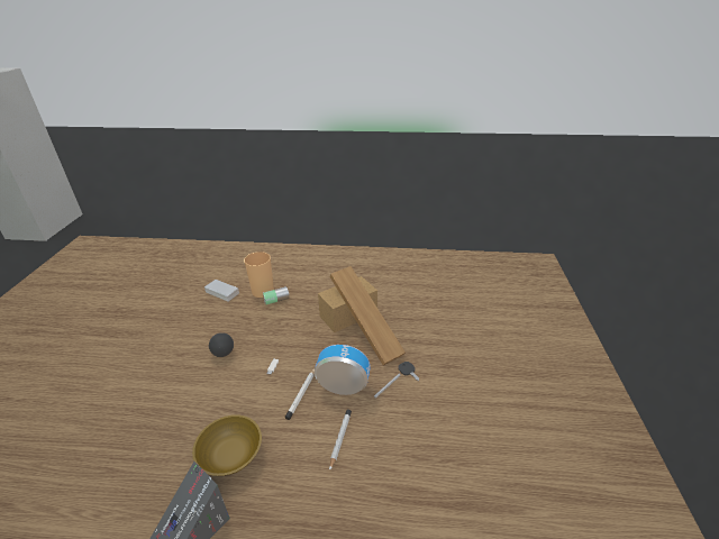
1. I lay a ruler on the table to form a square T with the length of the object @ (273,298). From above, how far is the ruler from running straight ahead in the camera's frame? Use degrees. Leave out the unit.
24
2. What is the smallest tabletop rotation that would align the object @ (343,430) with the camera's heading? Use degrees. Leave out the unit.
15
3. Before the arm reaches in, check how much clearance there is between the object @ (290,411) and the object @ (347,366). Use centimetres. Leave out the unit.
2.2
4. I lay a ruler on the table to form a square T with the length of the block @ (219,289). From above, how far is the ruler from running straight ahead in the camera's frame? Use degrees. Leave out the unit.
30
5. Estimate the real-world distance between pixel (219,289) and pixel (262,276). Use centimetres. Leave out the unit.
10.5
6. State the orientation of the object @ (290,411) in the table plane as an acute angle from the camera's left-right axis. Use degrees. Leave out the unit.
71
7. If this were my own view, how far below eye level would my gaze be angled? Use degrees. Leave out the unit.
34
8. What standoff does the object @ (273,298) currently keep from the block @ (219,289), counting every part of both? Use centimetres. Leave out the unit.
6.1
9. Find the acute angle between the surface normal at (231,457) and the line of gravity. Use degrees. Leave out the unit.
0
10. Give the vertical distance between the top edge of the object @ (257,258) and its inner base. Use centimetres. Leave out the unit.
7.7
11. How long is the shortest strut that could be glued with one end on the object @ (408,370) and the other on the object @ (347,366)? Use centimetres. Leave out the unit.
6.5
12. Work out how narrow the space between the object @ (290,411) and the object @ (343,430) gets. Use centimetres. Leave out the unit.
7.6
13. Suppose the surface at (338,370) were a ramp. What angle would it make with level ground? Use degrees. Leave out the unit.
90
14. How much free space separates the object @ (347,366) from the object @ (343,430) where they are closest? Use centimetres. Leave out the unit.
2.8
